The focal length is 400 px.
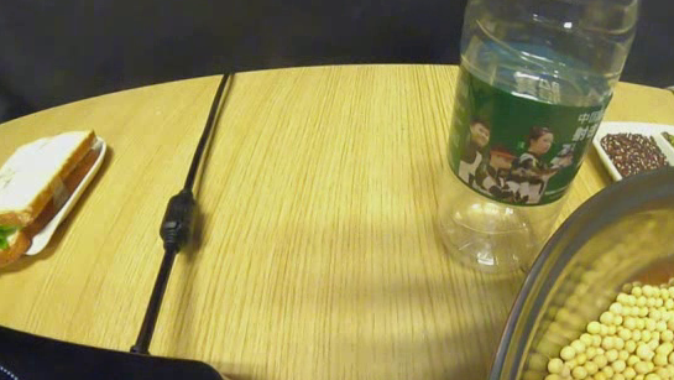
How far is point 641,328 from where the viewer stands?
129 millimetres

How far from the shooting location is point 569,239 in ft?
0.38

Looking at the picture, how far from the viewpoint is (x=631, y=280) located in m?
0.14

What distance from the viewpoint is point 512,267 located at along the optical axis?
0.18m
